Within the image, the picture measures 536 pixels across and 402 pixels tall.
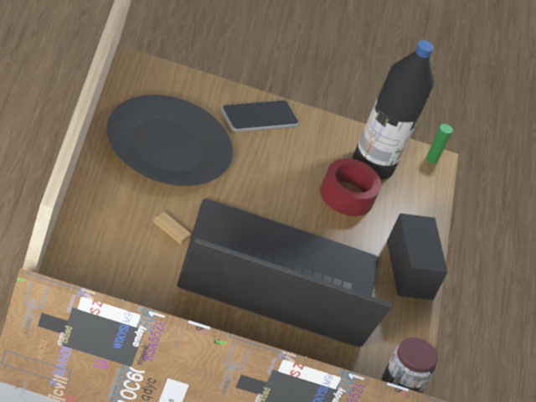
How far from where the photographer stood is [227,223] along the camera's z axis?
3.414 meters

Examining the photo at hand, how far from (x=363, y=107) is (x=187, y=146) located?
156.6 cm

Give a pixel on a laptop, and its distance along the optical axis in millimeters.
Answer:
(280,283), 3140 millimeters

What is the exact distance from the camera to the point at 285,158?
3602 mm

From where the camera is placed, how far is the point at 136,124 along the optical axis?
3.543m

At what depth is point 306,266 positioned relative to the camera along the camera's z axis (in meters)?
3.392

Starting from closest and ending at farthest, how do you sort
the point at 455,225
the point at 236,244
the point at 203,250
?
the point at 203,250 < the point at 236,244 < the point at 455,225

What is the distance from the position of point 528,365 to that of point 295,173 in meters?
1.199

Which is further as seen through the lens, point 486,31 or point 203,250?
point 486,31

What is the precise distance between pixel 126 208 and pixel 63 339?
45.6 cm

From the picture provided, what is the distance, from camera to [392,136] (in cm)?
355.5

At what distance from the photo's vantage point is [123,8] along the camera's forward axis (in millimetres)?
3306

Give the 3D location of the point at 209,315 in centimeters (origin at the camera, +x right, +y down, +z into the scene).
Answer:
(-10.2, 20.0, 325.7)

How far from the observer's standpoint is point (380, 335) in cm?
333.9

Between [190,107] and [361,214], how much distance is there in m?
0.391

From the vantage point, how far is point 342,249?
345.0 centimetres

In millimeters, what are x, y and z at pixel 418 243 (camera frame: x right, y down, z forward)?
(276, 78, 3420)

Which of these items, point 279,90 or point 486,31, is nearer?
point 279,90
